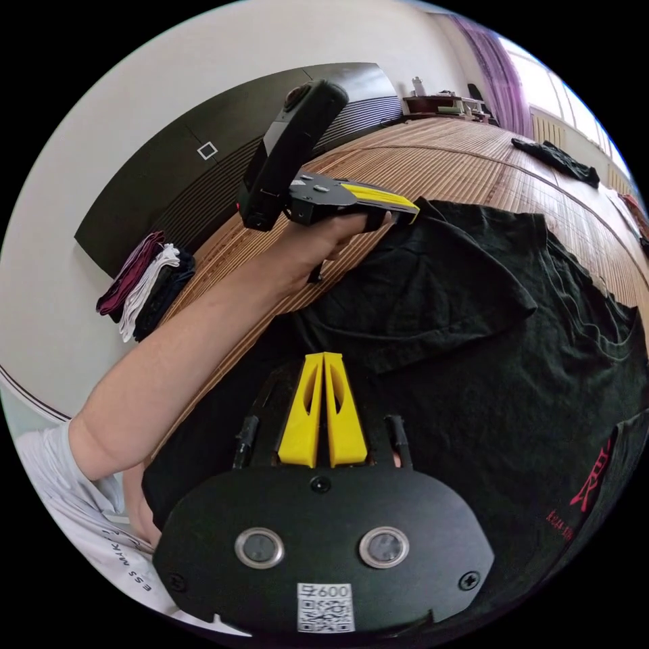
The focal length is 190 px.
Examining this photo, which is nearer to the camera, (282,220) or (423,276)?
(423,276)

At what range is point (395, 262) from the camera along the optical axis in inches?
11.92

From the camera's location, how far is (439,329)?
0.226 m

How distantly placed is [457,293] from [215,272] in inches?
28.72

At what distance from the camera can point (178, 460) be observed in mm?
304

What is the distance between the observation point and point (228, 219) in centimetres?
118.5

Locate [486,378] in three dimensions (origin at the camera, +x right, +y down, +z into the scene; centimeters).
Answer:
(20.1, 5.4, 17.5)

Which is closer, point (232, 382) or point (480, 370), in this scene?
point (480, 370)

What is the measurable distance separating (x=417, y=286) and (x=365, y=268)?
9.9cm

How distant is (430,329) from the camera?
0.231 m

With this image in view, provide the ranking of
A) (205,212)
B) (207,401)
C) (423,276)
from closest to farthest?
1. (423,276)
2. (207,401)
3. (205,212)

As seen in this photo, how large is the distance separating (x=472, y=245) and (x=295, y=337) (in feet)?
1.160

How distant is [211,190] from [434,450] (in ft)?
5.567

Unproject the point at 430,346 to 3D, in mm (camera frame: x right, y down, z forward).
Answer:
(142, 16, 221)

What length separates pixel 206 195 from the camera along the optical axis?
1006 mm

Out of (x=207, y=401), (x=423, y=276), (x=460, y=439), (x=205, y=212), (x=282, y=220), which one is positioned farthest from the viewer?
(x=205, y=212)

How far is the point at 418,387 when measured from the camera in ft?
0.693

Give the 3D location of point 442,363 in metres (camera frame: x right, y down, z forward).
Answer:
(0.153, 0.036, 0.209)

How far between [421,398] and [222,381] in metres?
0.353

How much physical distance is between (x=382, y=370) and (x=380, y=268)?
0.179 meters

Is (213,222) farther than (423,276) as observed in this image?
Yes

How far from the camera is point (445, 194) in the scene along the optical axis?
13.42 inches

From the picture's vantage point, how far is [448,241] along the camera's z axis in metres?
0.275
